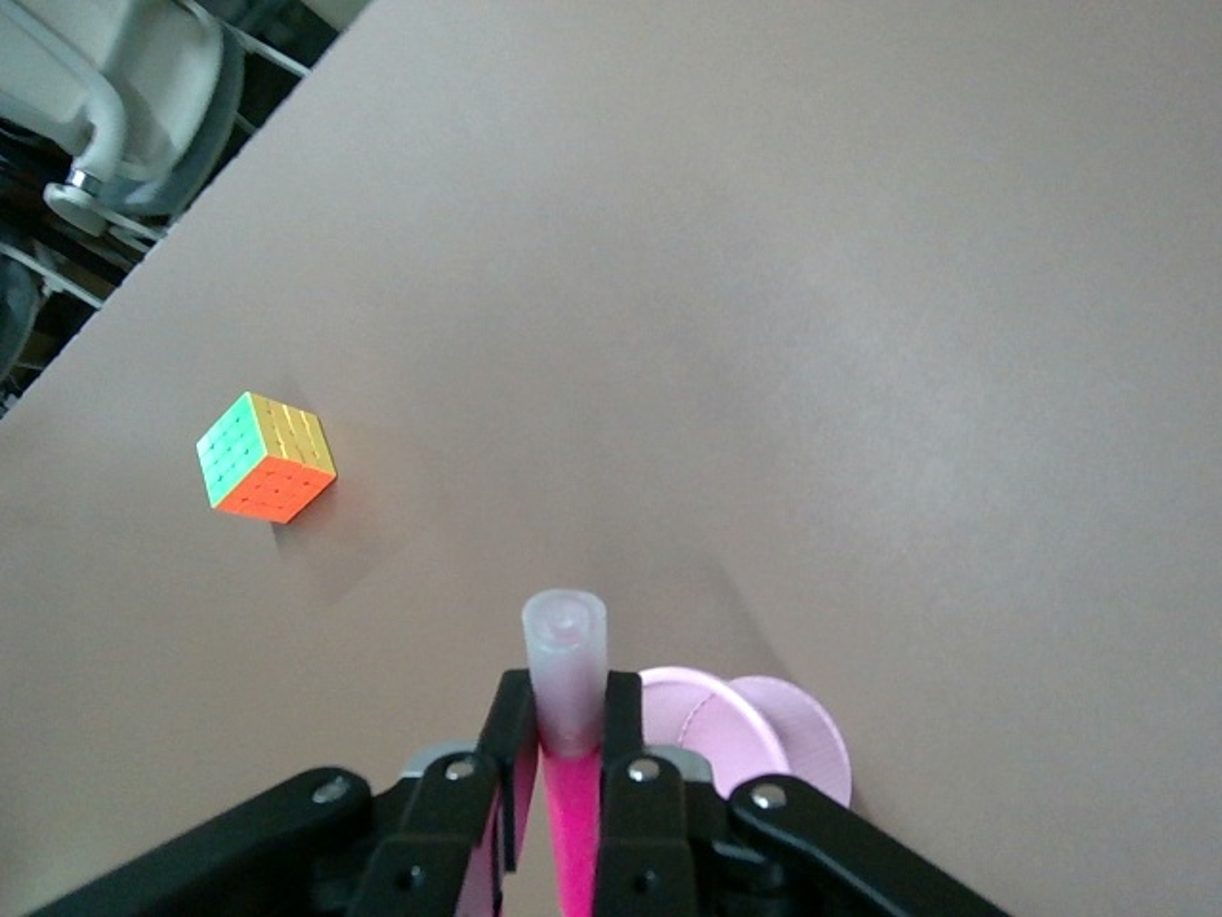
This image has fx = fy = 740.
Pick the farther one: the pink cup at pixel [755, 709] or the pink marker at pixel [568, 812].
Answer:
the pink cup
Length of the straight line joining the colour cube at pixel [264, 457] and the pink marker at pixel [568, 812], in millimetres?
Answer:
about 392 mm
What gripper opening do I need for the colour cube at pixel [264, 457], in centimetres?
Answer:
about 9.3 cm
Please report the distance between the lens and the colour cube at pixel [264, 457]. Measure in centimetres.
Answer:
about 47.8 cm
